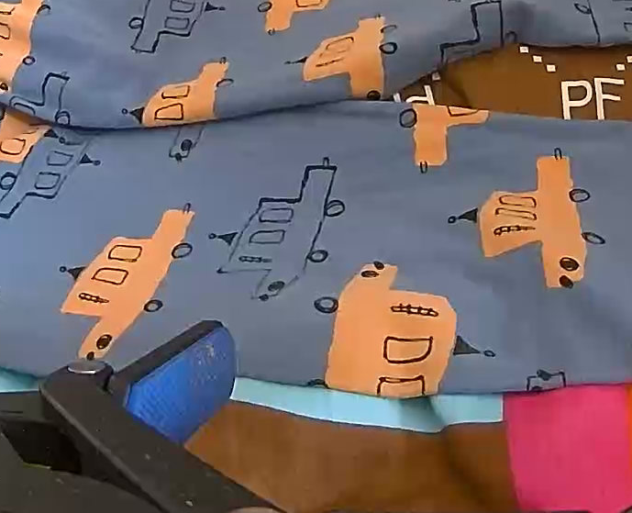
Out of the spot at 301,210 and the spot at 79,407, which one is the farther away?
The spot at 301,210.

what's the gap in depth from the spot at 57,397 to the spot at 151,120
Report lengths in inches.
Approx. 10.3 in.

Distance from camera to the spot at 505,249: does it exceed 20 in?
Nope.

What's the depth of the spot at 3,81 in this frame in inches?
Approx. 14.3 in.

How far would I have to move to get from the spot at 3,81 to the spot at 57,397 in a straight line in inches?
Approx. 13.2 in.

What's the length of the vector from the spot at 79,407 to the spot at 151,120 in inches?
Approx. 11.1 in.

